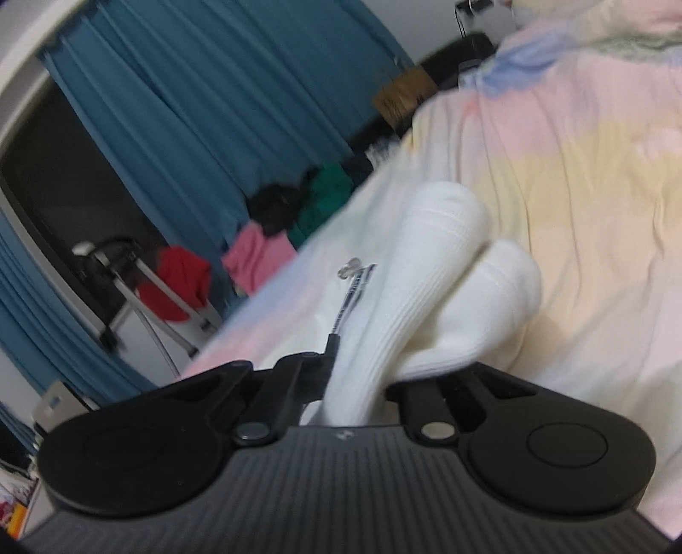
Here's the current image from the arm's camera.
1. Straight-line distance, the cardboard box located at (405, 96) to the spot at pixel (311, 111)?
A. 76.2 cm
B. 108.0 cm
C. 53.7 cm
C
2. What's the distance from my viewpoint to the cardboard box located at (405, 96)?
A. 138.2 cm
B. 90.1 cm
A
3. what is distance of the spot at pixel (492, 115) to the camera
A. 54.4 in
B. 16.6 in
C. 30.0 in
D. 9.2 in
B
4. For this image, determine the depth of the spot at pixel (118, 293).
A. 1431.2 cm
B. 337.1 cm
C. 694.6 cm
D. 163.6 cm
D
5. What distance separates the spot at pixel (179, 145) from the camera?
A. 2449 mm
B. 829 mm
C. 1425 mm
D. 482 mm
C
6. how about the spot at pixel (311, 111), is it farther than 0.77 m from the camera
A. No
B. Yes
B
